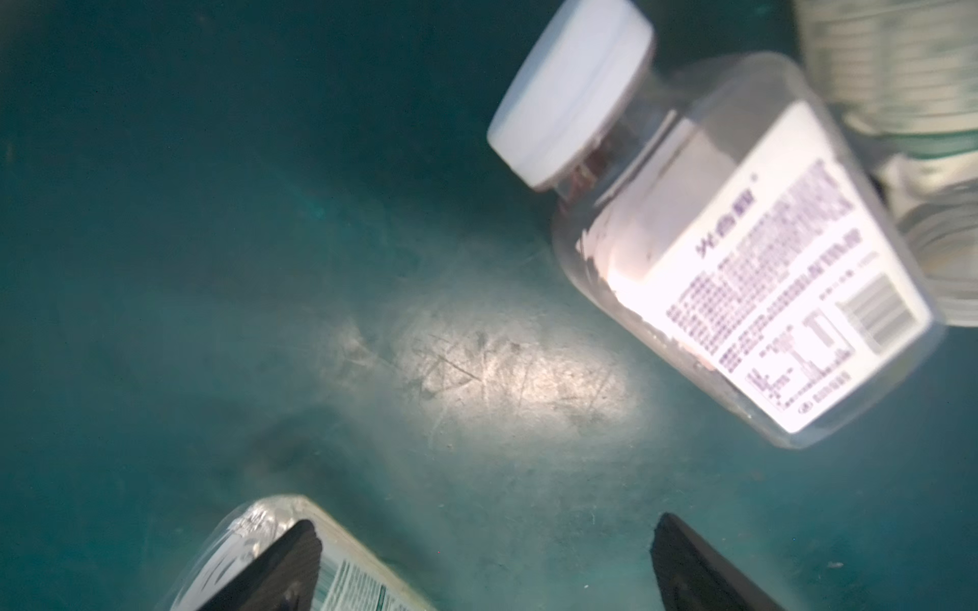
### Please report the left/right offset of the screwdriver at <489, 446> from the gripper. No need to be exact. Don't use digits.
Not visible

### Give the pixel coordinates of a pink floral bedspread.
Not in this picture

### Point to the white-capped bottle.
<740, 275>

